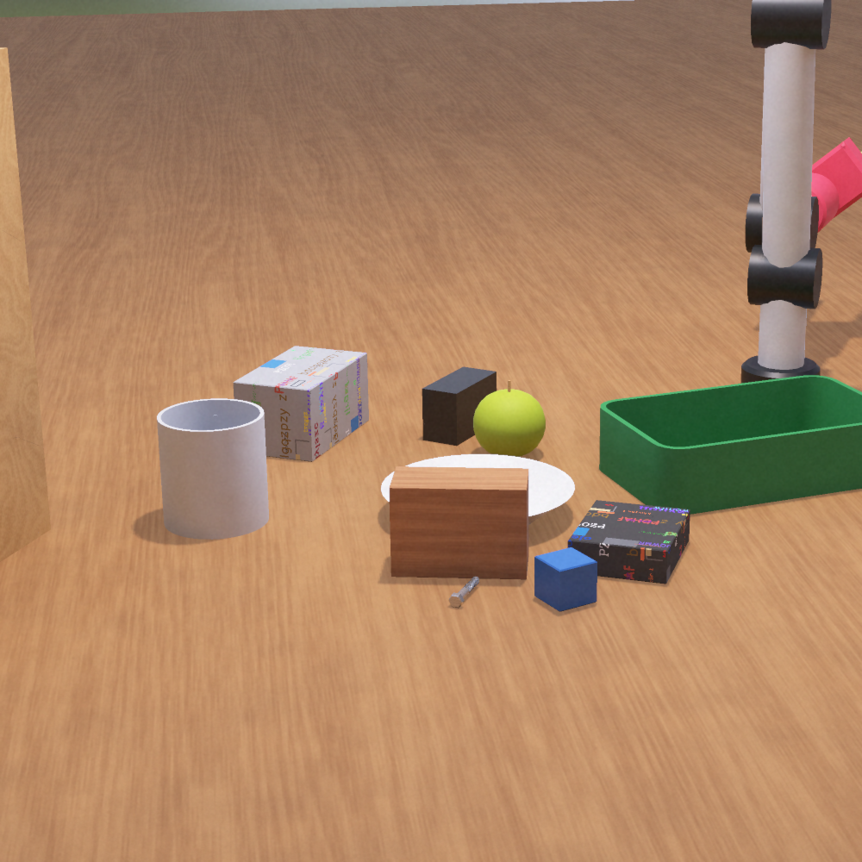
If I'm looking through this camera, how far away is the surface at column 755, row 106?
11.5 feet
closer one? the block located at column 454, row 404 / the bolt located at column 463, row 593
the bolt
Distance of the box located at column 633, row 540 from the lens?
4.2 feet
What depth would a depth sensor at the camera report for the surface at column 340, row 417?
5.2 feet
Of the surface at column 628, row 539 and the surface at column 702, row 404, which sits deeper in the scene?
the surface at column 702, row 404
